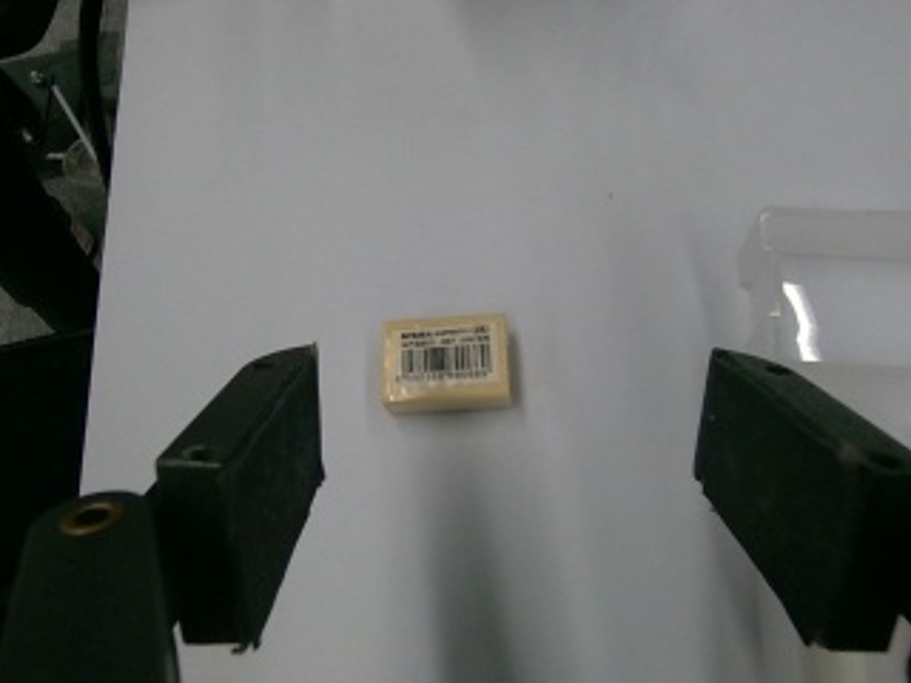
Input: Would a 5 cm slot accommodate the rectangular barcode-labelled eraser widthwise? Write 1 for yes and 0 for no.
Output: 1
